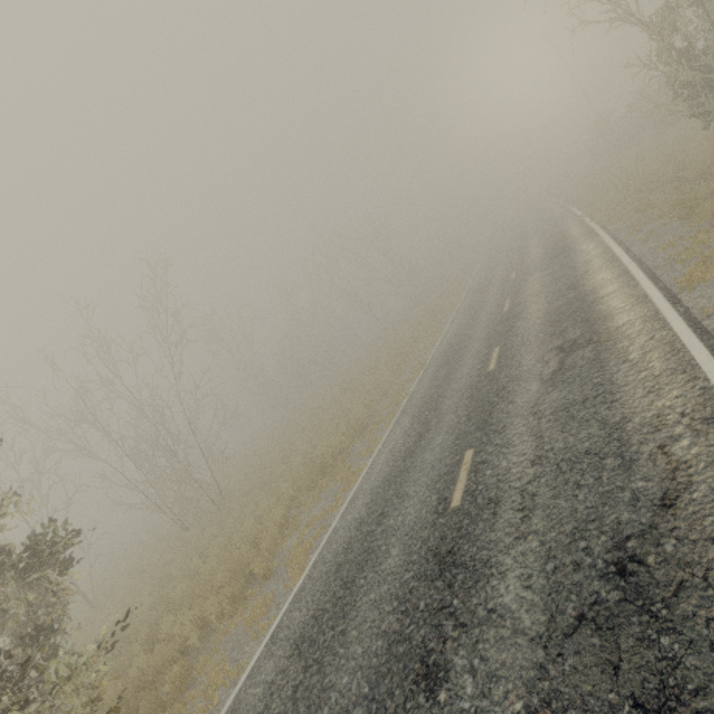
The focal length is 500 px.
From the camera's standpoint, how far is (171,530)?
26102 millimetres

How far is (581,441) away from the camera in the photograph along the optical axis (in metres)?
7.10

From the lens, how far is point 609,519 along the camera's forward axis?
5367 millimetres

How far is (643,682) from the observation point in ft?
11.9

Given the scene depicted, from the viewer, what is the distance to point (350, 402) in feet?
75.2

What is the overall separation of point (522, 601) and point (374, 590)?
8.37 feet

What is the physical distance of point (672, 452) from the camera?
18.9 ft

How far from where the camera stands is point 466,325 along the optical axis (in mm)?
21122

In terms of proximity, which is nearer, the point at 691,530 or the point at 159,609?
the point at 691,530

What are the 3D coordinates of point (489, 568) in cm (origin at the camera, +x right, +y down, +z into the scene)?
(150, 246, 577)

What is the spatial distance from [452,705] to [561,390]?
594 cm

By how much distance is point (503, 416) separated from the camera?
959 centimetres

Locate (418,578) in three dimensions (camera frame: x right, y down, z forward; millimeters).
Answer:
(789, 2943, 6509)

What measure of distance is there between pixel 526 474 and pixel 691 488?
2.26m

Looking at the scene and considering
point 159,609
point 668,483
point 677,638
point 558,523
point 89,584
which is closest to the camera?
point 677,638

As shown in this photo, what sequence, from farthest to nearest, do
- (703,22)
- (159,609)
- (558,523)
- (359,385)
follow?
(359,385) > (703,22) > (159,609) > (558,523)

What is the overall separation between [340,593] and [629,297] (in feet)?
28.1

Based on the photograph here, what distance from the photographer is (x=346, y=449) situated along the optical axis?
54.9 feet

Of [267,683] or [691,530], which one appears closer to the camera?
[691,530]

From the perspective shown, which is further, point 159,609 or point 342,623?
point 159,609

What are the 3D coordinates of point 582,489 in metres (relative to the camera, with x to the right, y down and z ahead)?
(2.63, 1.59, 6.09)
